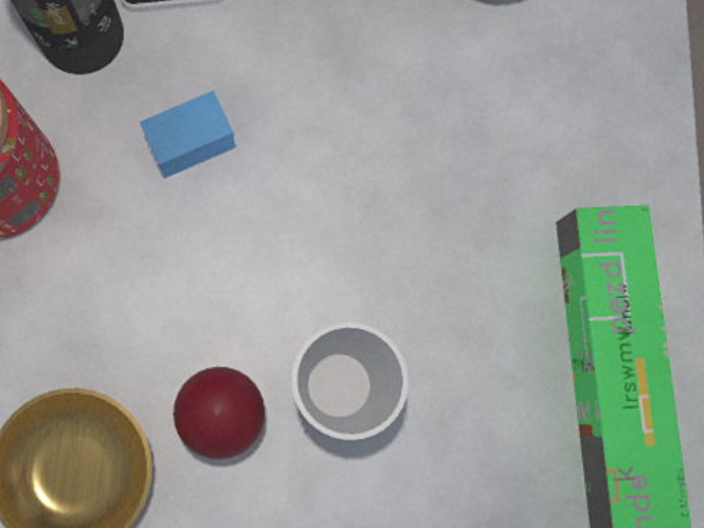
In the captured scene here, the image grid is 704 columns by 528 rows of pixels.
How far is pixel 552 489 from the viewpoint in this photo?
1.857ft

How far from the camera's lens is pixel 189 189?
1.895 ft

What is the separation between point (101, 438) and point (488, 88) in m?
0.35

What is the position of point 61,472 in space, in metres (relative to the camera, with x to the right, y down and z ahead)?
(-0.184, 0.133, 0.532)

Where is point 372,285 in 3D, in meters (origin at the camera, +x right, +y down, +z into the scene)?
(0.013, 0.014, 0.578)

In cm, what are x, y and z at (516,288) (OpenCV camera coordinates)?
(10.9, 1.6, 58.8)

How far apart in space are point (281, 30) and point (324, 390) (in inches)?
9.96

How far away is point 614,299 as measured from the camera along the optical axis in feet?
1.81

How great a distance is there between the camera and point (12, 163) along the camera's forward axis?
0.47 m

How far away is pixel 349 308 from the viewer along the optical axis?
1.883 feet

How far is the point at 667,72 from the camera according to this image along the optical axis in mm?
626

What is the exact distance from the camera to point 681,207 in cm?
60.9

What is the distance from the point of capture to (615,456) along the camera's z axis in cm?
53.4

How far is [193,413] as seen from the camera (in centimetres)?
49.9
